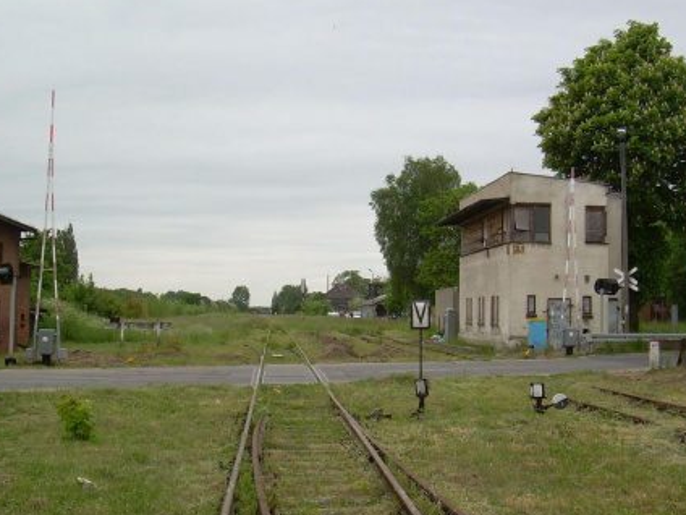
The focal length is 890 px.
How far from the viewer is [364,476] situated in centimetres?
962

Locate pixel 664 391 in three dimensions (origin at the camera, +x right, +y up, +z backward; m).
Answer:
(6.72, -2.79, -18.62)

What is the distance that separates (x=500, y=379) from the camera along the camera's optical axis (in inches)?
858

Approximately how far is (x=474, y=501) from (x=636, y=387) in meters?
12.2

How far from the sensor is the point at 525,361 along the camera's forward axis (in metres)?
28.4

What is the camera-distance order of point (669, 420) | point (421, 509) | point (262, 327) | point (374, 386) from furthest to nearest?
point (262, 327) → point (374, 386) → point (669, 420) → point (421, 509)

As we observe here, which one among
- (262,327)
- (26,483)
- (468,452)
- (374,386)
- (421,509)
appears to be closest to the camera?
(421,509)

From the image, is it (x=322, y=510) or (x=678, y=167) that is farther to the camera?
(x=678, y=167)

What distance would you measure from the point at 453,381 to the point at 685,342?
7.18 m

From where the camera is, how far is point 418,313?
15.4 meters

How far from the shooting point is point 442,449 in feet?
37.7

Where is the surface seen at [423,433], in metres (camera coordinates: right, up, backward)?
(1.16, -2.54, -12.91)

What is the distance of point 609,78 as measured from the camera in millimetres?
39763

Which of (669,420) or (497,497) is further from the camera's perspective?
(669,420)

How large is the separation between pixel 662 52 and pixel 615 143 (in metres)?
5.27

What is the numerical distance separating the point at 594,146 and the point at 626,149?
1.37 m

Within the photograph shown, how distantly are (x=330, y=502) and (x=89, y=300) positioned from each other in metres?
52.1

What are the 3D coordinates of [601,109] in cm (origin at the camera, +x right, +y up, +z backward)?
(1141, 654, -3931)

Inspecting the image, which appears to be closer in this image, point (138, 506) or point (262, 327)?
point (138, 506)

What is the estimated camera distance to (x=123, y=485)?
30.3ft

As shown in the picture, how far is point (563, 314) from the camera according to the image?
35.9 m

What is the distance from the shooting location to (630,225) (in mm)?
40688

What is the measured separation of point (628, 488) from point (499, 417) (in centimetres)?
562
